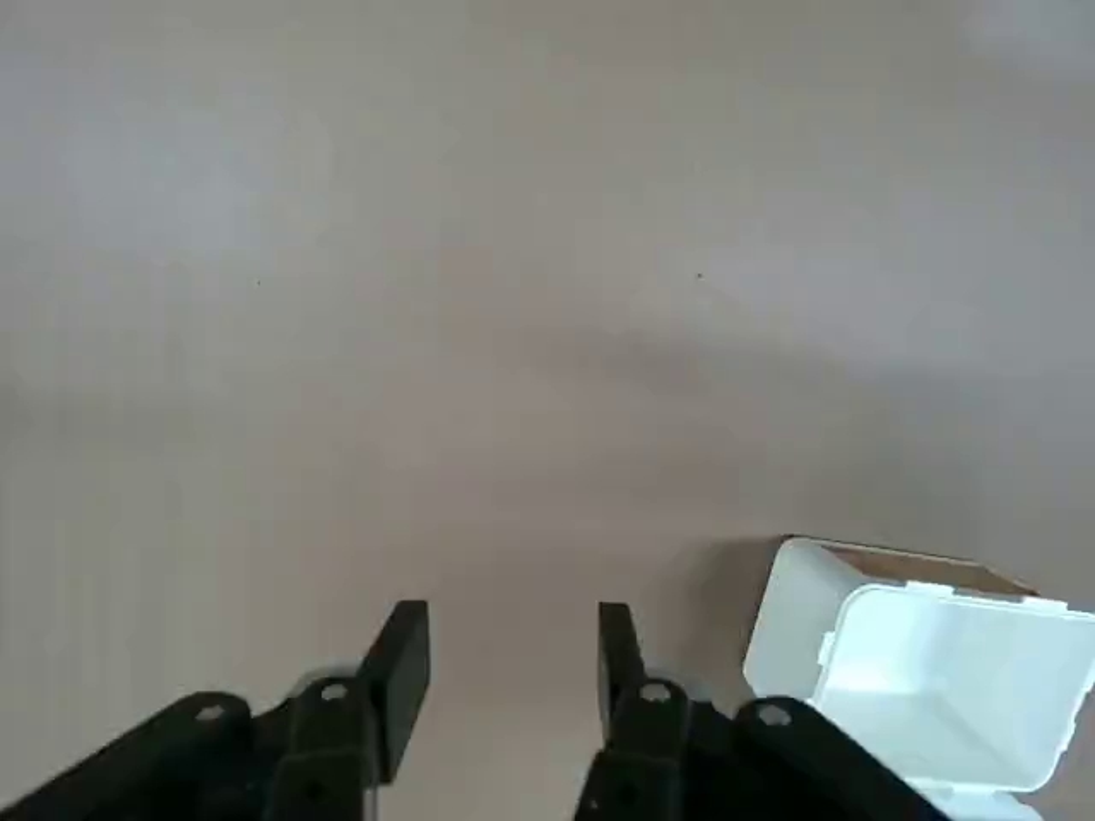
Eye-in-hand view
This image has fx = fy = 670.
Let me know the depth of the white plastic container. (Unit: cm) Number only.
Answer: 55.4
